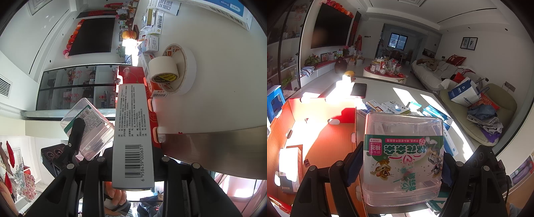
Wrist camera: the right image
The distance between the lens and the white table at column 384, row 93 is 55.8cm.
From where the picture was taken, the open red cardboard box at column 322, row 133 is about 24.3cm away.
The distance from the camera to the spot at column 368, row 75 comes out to 152.1cm.
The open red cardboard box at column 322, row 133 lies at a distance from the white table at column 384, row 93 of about 39.1cm.
